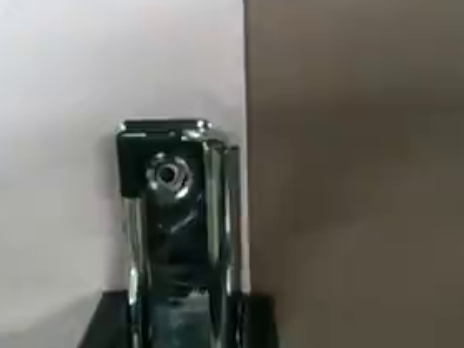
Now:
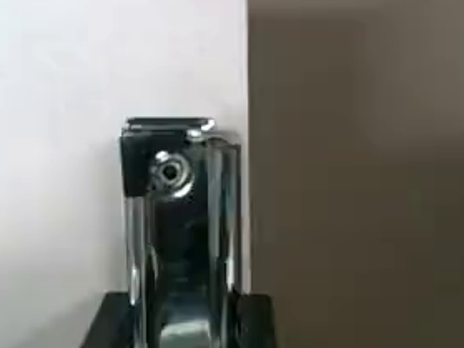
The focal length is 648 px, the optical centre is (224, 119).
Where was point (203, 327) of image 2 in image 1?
moved
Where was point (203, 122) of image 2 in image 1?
moved
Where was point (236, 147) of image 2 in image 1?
moved
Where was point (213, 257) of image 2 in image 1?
moved
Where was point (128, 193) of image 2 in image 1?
moved
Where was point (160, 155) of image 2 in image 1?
moved
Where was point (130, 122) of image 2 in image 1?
moved
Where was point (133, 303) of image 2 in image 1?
moved
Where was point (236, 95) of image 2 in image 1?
moved
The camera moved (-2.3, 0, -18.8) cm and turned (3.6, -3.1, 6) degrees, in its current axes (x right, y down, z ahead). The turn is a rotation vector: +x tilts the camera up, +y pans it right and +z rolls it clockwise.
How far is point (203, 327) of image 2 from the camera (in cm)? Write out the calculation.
Same point in image 1: it moved, so can't triangulate
Depth by eye ≈ 14.6 cm
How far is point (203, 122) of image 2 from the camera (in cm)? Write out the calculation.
Same point in image 1: it moved, so can't triangulate
Depth by eye ≈ 14.6 cm
